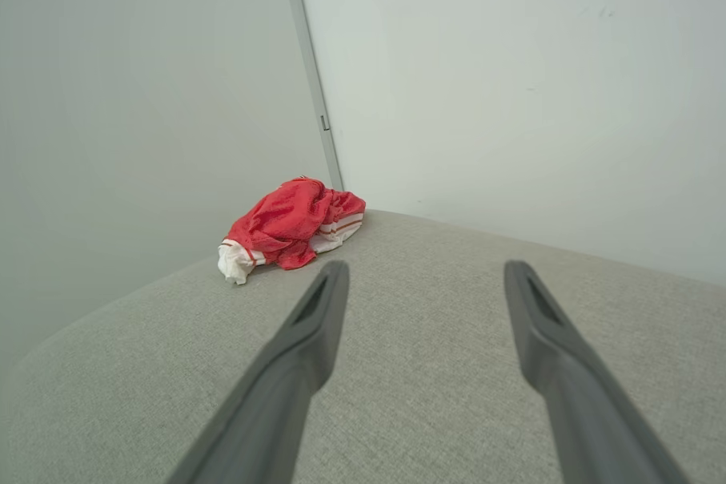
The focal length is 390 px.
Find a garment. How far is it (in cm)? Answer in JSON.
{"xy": [290, 228], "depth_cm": 45.5}
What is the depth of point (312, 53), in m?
0.902
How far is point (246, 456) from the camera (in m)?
0.059
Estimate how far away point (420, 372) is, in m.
0.284
